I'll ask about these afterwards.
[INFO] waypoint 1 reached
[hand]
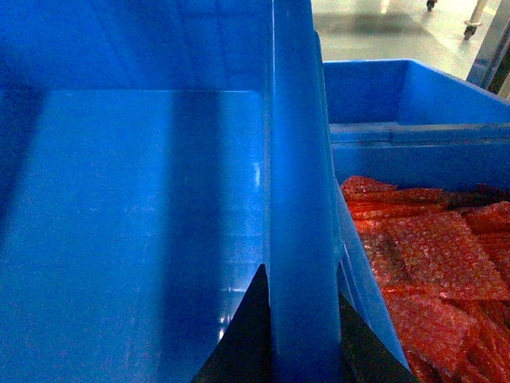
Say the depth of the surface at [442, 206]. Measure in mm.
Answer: 408
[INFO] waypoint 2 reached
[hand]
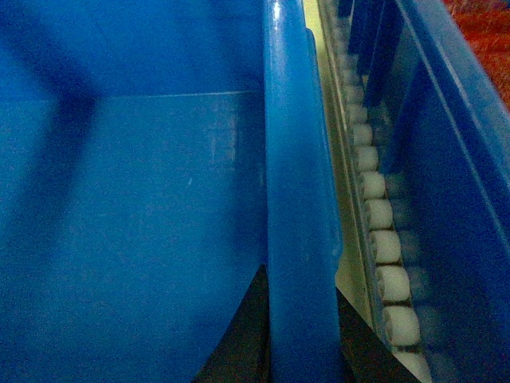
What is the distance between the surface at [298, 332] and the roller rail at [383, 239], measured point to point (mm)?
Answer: 260
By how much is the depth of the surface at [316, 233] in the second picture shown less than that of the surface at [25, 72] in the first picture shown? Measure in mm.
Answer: 205
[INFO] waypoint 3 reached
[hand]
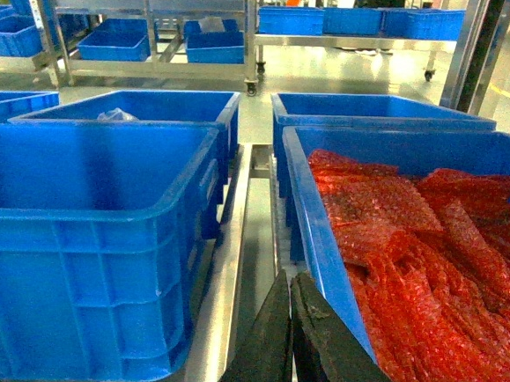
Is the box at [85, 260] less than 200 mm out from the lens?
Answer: No
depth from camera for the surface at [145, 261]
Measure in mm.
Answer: 261
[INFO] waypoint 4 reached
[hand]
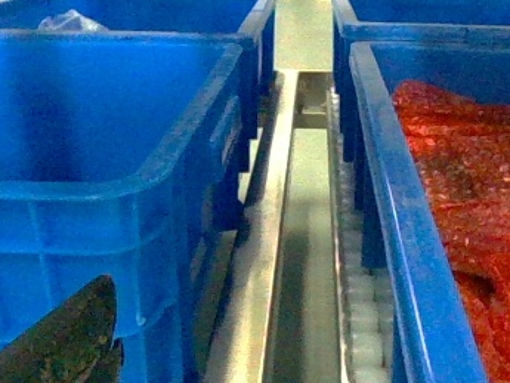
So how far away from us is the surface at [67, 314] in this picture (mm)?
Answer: 92
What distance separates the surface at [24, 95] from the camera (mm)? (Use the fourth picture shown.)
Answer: 572
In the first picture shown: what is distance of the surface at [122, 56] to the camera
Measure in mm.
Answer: 261
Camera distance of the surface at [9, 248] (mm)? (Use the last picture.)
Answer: 260
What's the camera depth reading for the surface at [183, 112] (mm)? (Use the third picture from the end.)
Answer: 301
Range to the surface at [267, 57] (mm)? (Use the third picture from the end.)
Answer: 104
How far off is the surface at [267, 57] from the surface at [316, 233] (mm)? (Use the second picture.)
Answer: 62
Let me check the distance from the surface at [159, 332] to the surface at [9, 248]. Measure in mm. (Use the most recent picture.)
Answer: 87
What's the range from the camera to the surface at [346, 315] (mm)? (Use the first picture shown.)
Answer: 75
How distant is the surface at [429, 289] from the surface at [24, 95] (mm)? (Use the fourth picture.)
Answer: 484
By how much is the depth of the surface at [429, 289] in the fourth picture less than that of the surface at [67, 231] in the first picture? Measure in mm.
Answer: 52
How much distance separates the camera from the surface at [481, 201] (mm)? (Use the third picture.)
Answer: 480
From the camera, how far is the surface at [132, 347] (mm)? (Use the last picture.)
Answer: 294
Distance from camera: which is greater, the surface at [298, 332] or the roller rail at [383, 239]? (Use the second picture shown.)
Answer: roller rail at [383, 239]
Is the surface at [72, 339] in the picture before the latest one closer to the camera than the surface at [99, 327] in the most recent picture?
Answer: No
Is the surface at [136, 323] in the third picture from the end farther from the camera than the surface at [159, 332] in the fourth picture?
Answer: No
